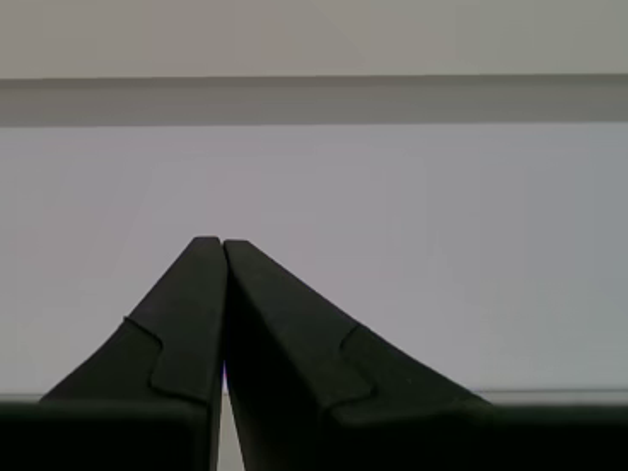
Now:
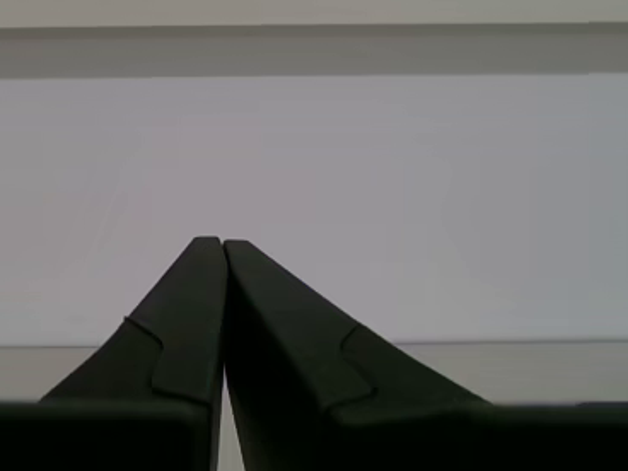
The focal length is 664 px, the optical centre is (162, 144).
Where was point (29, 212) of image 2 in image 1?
[27, 259]
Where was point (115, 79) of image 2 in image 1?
[113, 128]
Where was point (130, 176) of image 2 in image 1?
[129, 224]
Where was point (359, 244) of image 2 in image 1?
[359, 291]
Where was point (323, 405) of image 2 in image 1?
on the gripper
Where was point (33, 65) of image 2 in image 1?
[30, 115]
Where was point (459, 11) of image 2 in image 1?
[462, 63]
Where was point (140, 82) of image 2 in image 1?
[139, 132]
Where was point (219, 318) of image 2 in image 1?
on the gripper
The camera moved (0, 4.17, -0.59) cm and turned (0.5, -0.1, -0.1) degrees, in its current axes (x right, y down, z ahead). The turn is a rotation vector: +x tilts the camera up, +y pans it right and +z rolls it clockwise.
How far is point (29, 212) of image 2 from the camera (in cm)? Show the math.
In image 1: (27, 259)
Lens distortion: small
With the camera's turn undone = (27, 259) rotated by (-0.5, 0.1, 0.1) degrees = (28, 265)
Disparity in y = 265 - 212 = 53 px
Pixels from centre = 265 - 144 = 121 px
Depth = (focal length * move down - pixels from centre * move ahead) / disparity = (664 * 4.17 - 121 * (-0.59)) / 53 = (2768.88 - (-71.39)) / 53 = 2840.27 / 53 = 53.6 cm
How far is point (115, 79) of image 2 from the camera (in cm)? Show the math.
In image 1: (113, 128)
Lens distortion: small
With the camera's turn undone = (113, 128) rotated by (-0.5, 0.1, 0.1) degrees = (114, 134)
Disparity in y = 134 - 79 = 55 px
Pixels from centre = 134 - 144 = -10 px
Depth = (focal length * move down - pixels from centre * move ahead) / disparity = (664 * 4.17 - (-10) * (-0.59)) / 55 = (2768.88 - 5.9) / 55 = 2762.98 / 55 = 50.2 cm
